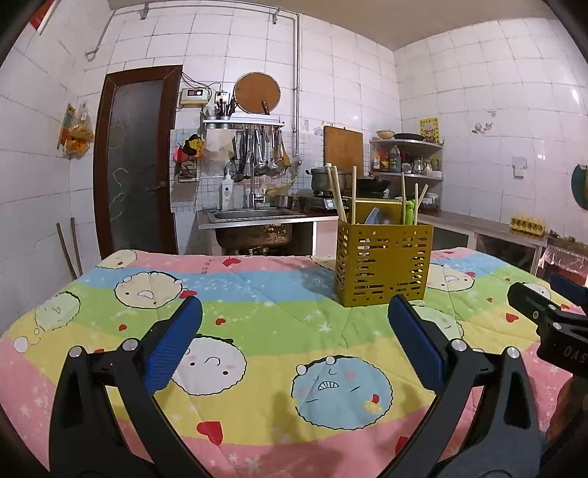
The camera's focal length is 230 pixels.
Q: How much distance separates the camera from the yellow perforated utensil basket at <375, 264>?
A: 325 mm
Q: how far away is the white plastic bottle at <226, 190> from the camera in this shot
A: 1509 mm
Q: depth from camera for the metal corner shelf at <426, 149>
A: 1859 mm
